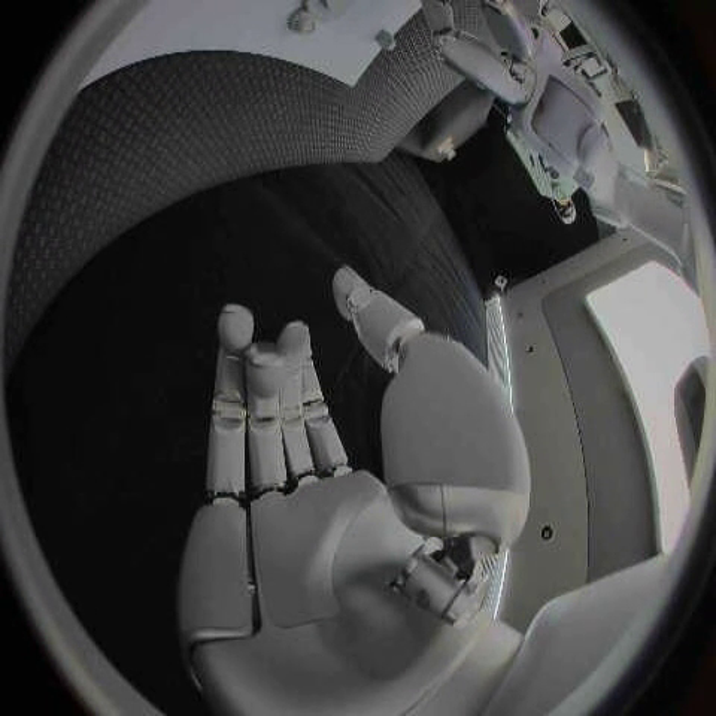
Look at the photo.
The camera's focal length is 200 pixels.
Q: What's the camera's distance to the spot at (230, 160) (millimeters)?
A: 182 millimeters.
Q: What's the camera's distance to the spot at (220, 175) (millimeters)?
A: 188 millimeters.
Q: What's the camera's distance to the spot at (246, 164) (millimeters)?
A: 212 millimeters.
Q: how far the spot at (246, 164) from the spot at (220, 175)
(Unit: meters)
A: 0.044 meters.
